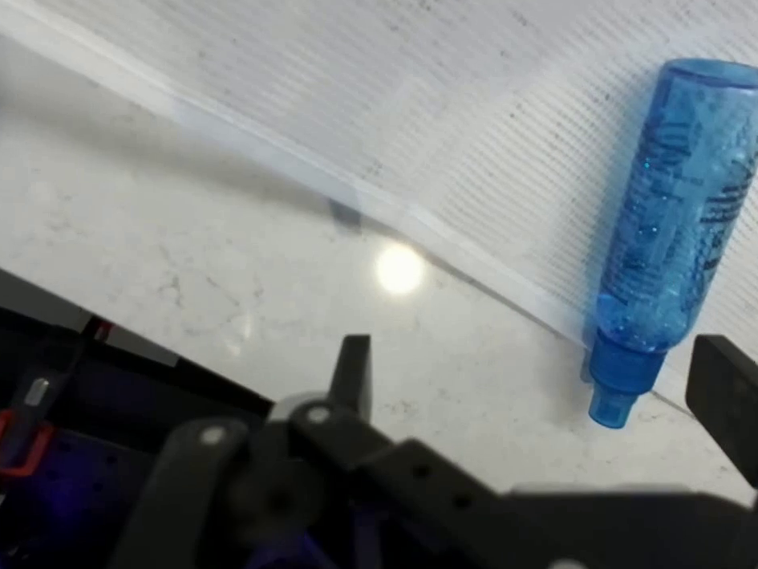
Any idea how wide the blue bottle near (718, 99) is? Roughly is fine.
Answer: Around 1 in
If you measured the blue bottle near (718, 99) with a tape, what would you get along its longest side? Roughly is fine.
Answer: Around 5 in
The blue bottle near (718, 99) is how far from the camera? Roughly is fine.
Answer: Around 6 in
